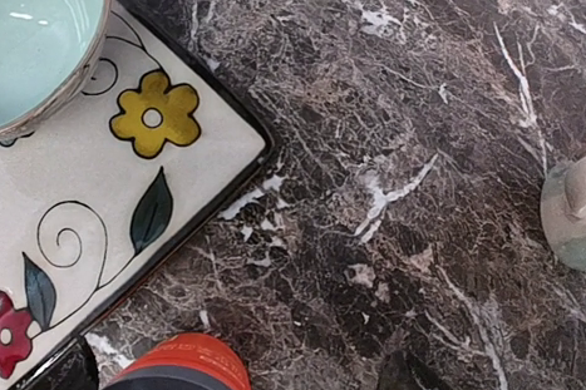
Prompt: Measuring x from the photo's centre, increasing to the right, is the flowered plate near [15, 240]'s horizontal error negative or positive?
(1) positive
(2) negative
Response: 2

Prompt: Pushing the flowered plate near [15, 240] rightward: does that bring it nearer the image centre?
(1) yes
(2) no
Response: 1

